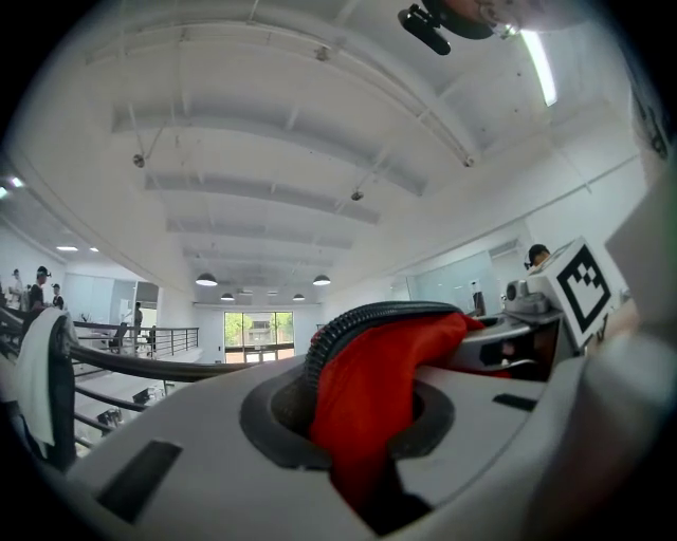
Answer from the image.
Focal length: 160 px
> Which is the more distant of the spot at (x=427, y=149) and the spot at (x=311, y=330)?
The spot at (x=311, y=330) is deeper.
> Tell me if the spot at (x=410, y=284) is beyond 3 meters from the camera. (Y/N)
Y.
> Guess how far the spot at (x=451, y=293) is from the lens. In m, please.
About 4.45 meters from the camera.
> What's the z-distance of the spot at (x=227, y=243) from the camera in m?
Maybe 4.32 meters.
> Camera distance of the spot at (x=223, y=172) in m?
2.36 meters.
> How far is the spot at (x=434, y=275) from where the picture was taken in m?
Estimated at 4.98 meters.
